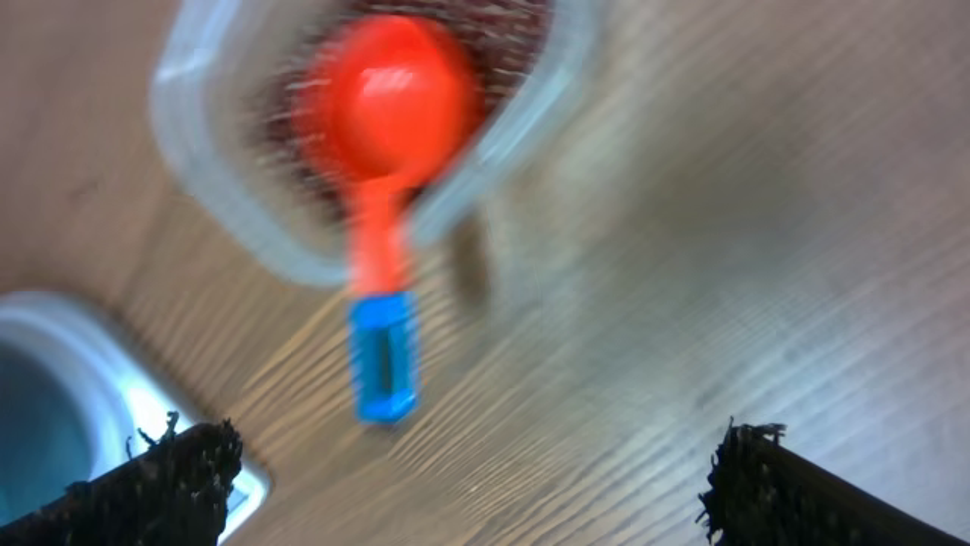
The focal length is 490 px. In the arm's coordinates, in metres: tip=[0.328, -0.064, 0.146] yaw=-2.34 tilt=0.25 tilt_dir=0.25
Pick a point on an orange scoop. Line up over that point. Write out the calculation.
Orange scoop: at (385, 103)
Spot straight below the gripper: (552, 247)
Error right in the image ≈ -0.067 m
Error up in the image ≈ 0.066 m
Image right, in the arm's axes = (cos(yaw), sin(yaw)) = (cos(-2.34), sin(-2.34)) = (-0.696, -0.718)
Image up, in the arm's axes = (-sin(yaw), cos(yaw)) = (0.718, -0.696)
Move = error right × image right + error up × image up = -0.067 × (-0.696, -0.718) + 0.066 × (0.718, -0.696) = (0.094, 0.002) m
Goal = tip + move = (0.328, -0.064) + (0.094, 0.002) = (0.422, -0.062) m
Distance to move = √(0.094² + 0.002²) = 0.094 m
Already lined up (within 0.02 m)? 0.094 ≥ 0.02, so no
